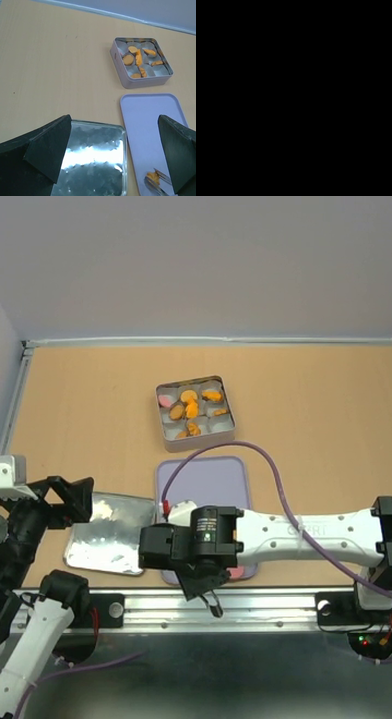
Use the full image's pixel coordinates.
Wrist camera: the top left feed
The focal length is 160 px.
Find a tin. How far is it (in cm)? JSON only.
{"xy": [140, 83], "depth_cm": 52.1}
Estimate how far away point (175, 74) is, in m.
0.64
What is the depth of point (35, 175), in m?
0.09
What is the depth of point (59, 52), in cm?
51.7
